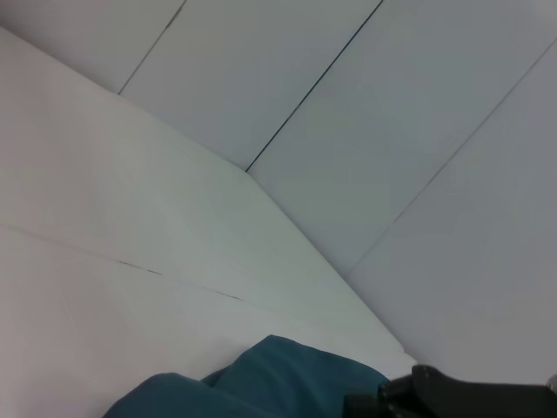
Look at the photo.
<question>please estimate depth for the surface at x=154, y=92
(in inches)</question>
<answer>about 41.0 inches</answer>
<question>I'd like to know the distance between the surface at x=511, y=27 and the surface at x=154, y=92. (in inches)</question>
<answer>about 27.4 inches</answer>
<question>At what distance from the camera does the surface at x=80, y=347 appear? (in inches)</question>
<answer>about 12.7 inches</answer>
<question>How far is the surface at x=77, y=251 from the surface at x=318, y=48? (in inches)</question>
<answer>about 36.3 inches</answer>
